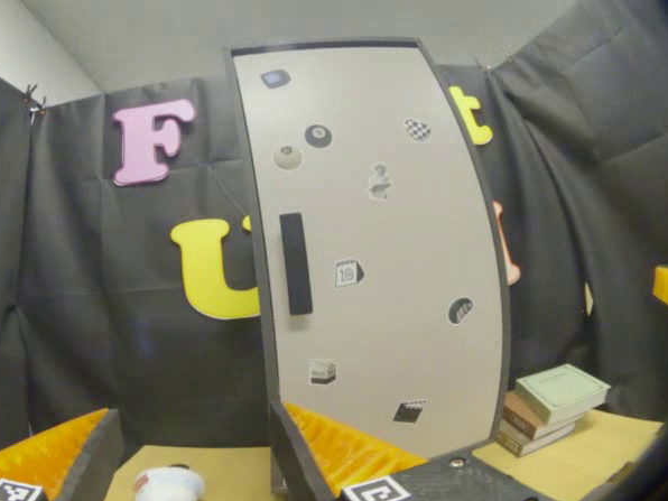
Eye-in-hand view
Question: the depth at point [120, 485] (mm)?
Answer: 567 mm.

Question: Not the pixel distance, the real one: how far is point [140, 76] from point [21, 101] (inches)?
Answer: 65.7 in.

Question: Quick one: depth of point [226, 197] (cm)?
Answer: 100.9 cm.

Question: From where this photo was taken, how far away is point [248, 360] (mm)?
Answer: 910 mm.

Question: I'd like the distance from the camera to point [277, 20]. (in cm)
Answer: 200.2 cm.

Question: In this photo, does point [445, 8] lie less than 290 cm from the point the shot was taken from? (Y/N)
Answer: Y.

